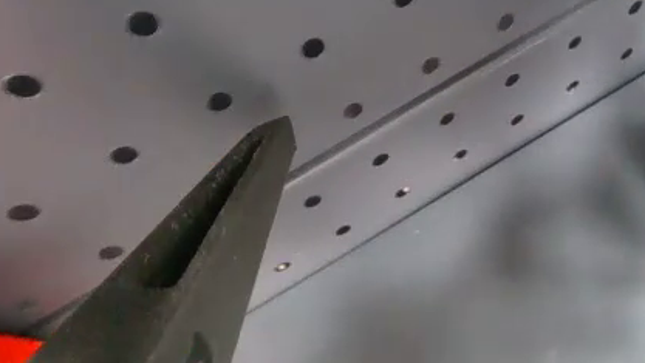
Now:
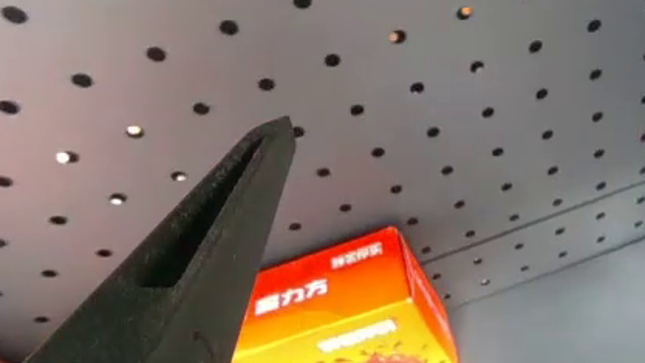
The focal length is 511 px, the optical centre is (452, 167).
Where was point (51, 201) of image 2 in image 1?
out of view
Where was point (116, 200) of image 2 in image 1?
out of view
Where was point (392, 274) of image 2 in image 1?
out of view
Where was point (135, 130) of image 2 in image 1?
out of view
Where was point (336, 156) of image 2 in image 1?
out of view
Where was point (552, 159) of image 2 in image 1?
[193, 79]
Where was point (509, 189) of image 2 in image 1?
[124, 160]
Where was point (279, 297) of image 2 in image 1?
out of view
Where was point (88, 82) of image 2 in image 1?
out of view
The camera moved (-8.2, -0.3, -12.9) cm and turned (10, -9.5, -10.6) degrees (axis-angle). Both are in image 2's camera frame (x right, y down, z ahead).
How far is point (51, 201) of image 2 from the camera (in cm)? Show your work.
In image 1: out of view, so can't triangulate
Estimated depth ≈ 17.5 cm
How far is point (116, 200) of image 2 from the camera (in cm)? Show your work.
In image 1: out of view, so can't triangulate
Estimated depth ≈ 18.4 cm
